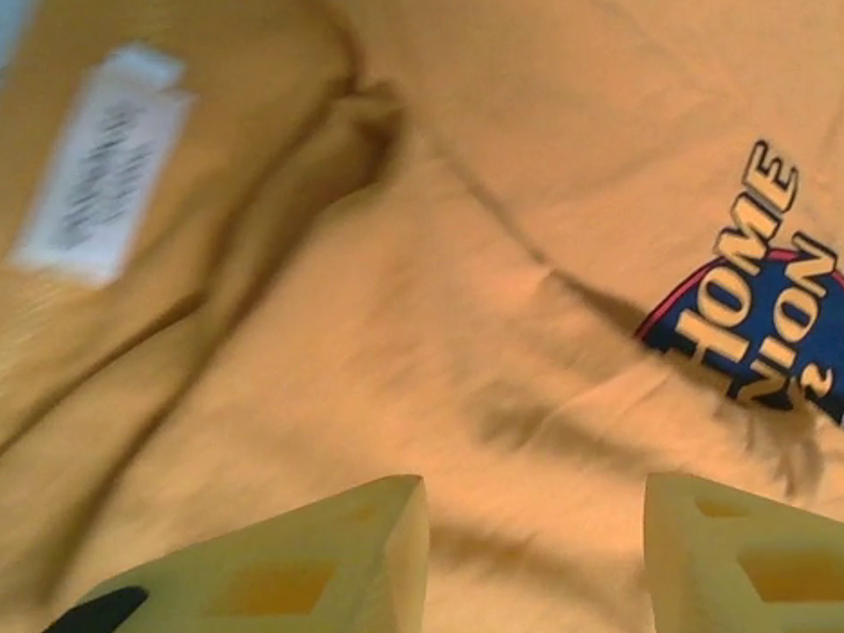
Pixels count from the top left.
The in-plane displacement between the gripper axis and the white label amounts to 0.08 m to the left and 0.03 m up.
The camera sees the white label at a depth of 0.14 m.
